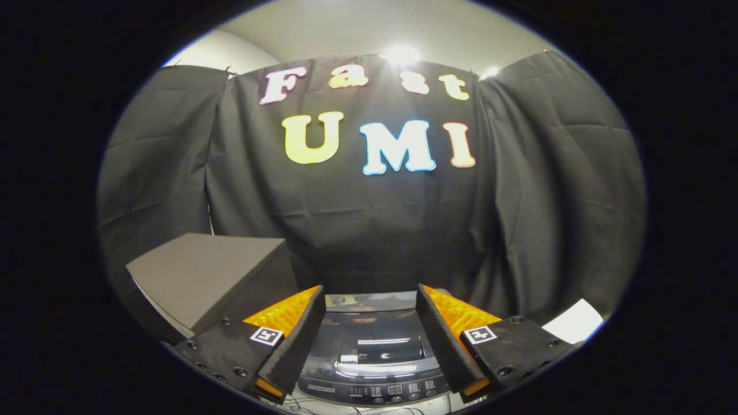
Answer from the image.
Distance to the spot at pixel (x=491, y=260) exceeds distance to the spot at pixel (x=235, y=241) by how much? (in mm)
The spot at pixel (x=491, y=260) is 568 mm farther back.

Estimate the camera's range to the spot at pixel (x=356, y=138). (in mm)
Roughly 864 mm.

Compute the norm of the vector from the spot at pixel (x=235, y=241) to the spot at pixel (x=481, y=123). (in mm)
roughly 1277 mm

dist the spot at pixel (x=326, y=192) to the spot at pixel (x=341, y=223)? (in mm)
Just about 188 mm.

